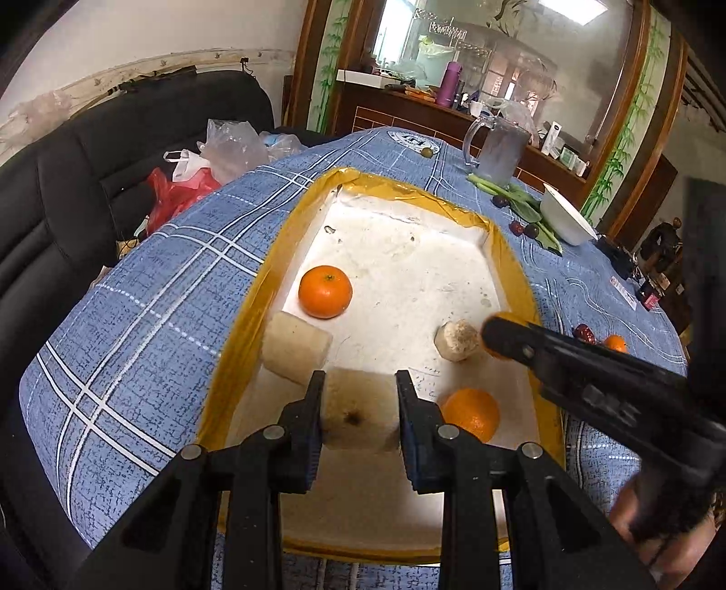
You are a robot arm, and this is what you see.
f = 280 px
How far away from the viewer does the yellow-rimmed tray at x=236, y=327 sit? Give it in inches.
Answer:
Approx. 5 inches.
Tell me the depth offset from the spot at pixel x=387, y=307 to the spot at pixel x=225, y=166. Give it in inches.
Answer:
Approx. 14 inches.
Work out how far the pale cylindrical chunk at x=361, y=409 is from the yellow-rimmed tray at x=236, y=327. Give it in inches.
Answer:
Approx. 3 inches.
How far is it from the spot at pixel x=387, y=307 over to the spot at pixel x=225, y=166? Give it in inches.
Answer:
Approx. 23 inches.
